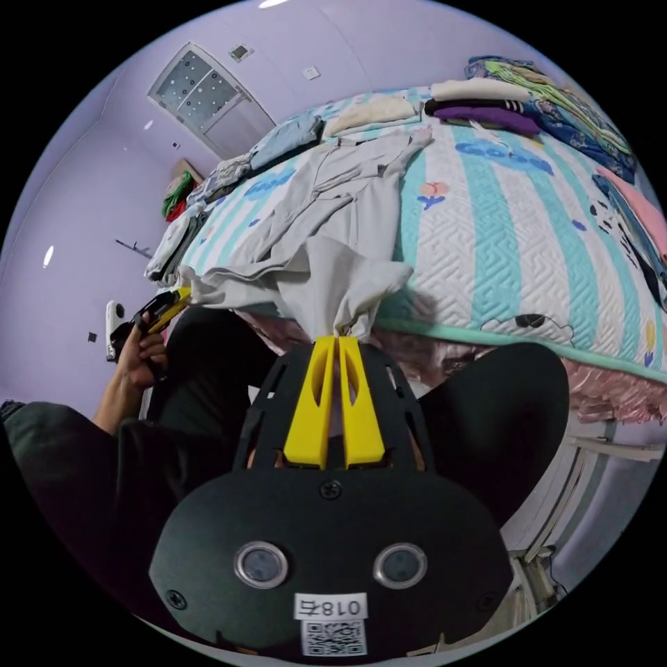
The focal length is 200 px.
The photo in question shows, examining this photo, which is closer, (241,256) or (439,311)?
(439,311)

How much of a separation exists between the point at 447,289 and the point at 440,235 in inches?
2.82

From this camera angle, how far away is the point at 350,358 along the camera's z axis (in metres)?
0.101

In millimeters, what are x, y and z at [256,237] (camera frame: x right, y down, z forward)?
(-152, -197, 331)

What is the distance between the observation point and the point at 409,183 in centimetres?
24.1

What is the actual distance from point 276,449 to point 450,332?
212 mm

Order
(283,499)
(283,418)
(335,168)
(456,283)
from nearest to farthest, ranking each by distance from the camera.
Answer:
(283,499), (283,418), (456,283), (335,168)

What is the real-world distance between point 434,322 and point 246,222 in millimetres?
470

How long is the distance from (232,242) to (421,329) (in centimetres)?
44.2

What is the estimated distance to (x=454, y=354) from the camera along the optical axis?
221 millimetres

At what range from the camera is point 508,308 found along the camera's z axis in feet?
0.515

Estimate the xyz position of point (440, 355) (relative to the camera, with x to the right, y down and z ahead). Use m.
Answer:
(0.139, 0.020, 0.237)

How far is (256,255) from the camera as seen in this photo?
31.2 centimetres

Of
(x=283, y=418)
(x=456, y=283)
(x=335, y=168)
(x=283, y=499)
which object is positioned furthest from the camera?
(x=335, y=168)

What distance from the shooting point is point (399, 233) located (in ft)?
0.738

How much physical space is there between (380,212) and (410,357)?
0.210 m

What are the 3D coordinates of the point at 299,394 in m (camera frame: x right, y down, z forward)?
(-0.015, 0.023, 0.078)

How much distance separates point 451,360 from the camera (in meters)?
0.234

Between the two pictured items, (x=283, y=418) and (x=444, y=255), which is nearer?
(x=283, y=418)

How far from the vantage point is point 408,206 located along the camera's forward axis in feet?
0.747

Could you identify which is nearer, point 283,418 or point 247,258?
point 283,418

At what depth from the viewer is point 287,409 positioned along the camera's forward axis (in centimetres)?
7.2

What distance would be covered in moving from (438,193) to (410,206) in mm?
52
